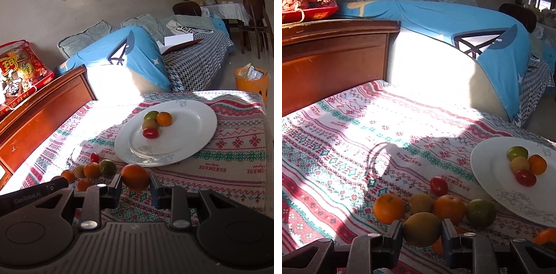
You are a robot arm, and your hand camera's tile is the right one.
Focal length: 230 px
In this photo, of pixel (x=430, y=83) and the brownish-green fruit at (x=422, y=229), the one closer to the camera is the brownish-green fruit at (x=422, y=229).
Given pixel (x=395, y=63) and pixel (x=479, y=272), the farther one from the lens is pixel (x=395, y=63).
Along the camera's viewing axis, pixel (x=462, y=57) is 45 centimetres out.
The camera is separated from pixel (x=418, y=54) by 51 centimetres.
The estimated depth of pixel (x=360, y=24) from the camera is 41 centimetres.
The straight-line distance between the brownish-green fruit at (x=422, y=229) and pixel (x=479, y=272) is 7 centimetres.
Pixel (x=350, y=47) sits 43 centimetres from the camera.
